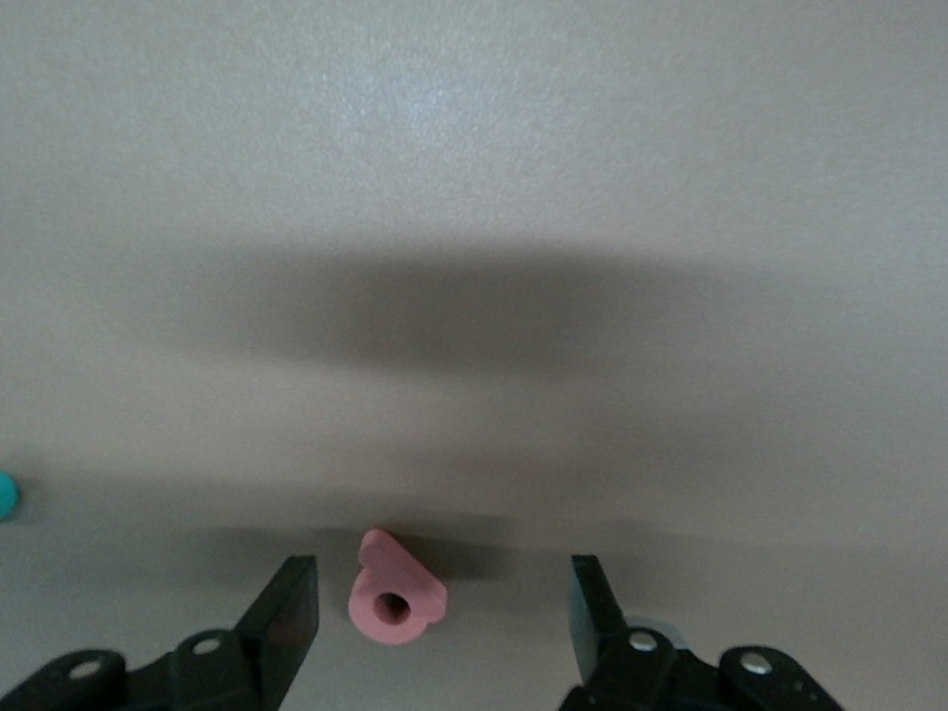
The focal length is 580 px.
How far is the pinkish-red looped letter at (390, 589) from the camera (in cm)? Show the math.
Physical span ≈ 2.8 cm
Endpoints: (355, 627), (418, 560)
Span in the image = sqrt((418 - 355)^2 + (627 - 560)^2) = 92 px
Depth = focal length * physical span / span in the image = 580 * 2.8 / 92 = 17.7 cm
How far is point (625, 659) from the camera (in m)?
0.105
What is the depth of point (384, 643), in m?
0.182
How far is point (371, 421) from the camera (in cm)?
16.1
